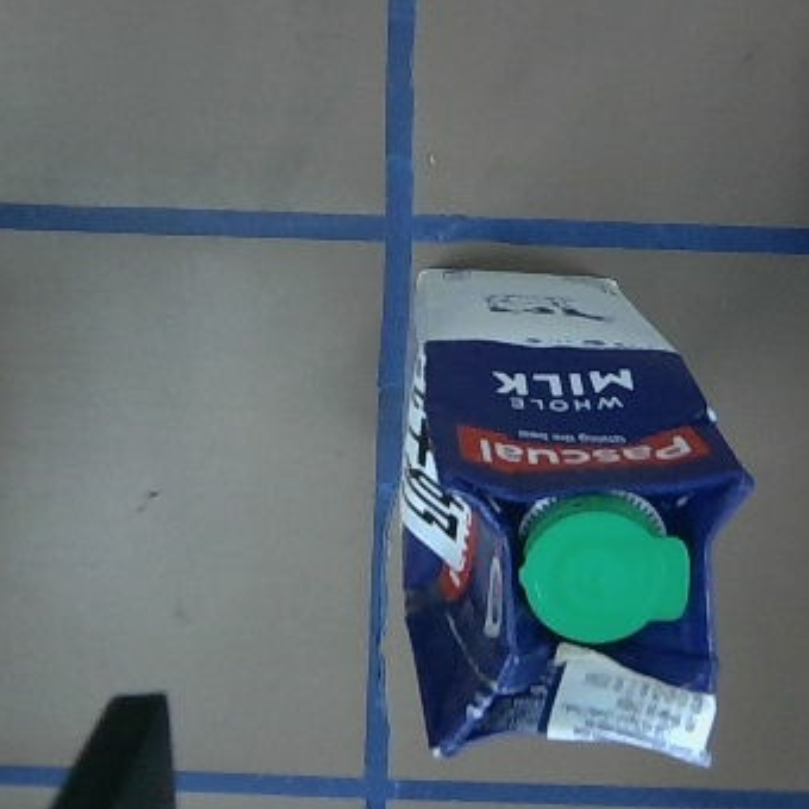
Operator: Suppose someone pokes the milk so it slides left in the picture; does it go away from the centre or toward the centre of the frame?
Robot: Toward the centre.
Operator: To drag the milk toward the centre of the photo, which way should it be pulled, right or left?
Robot: Left.
